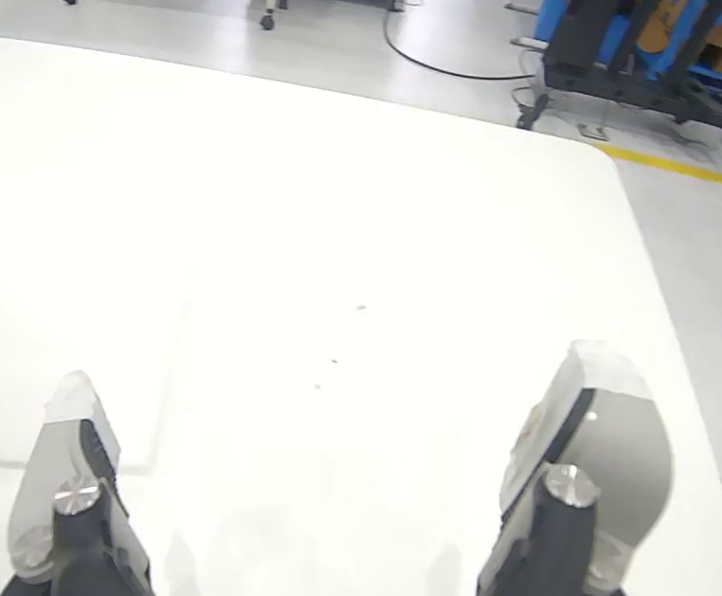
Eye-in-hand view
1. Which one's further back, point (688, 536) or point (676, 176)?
Point (676, 176), it's more distant.
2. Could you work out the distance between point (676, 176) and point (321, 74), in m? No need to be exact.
roughly 1.5 metres
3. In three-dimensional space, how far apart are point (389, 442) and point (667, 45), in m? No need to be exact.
About 2.8 metres apart.
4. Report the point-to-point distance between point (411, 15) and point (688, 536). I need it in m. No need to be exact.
~3.2 metres
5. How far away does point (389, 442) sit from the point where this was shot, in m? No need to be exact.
Approximately 0.2 metres.
